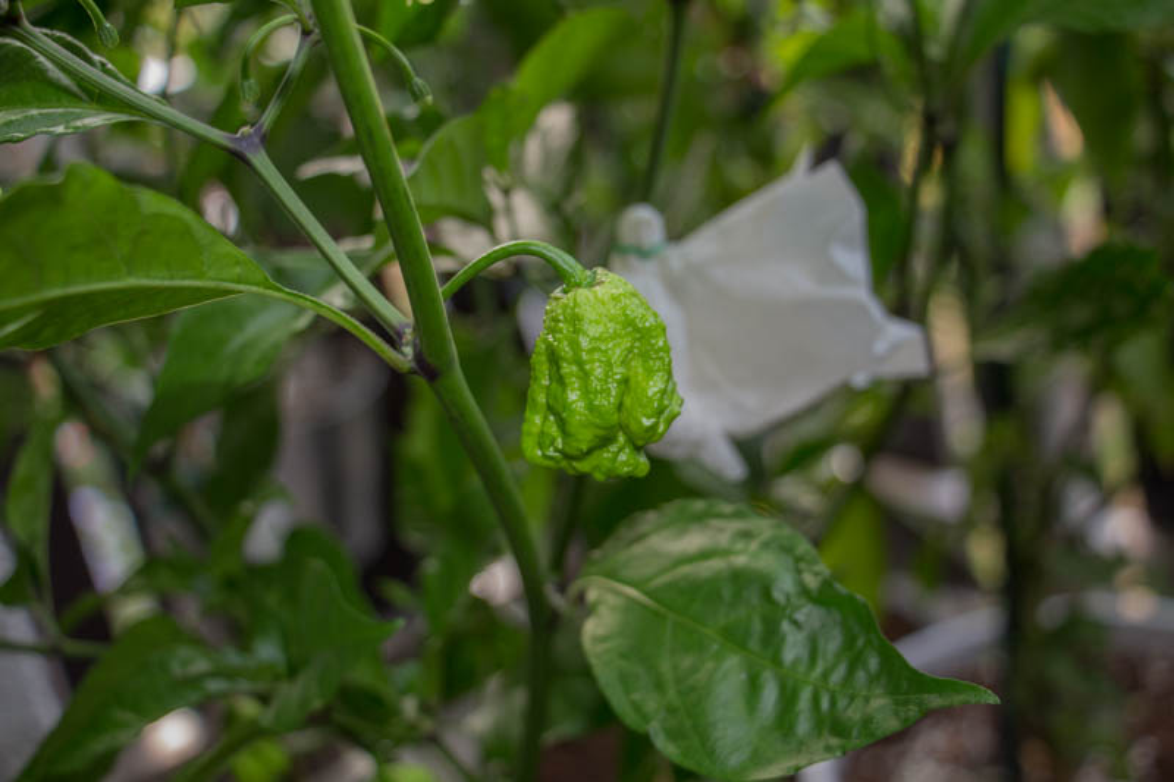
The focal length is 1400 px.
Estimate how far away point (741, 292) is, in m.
0.376
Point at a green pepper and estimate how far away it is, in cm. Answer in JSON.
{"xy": [599, 382], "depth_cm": 22.8}
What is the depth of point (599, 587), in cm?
28.9
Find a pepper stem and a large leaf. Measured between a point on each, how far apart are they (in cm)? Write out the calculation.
Pepper stem: at (523, 248), depth ≈ 22.9 cm
Large leaf: at (508, 116), depth ≈ 31.3 cm
Offset across the image ≈ 3.9 cm
Depth offset = 31.3 - 22.9 = 8.4 cm
Straight-line distance = √(offset across the image² + depth offset²) = √(3.9² + 8.4²) = 9.3 cm
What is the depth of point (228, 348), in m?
0.293
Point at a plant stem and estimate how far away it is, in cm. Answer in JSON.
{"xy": [250, 157], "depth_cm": 24.3}
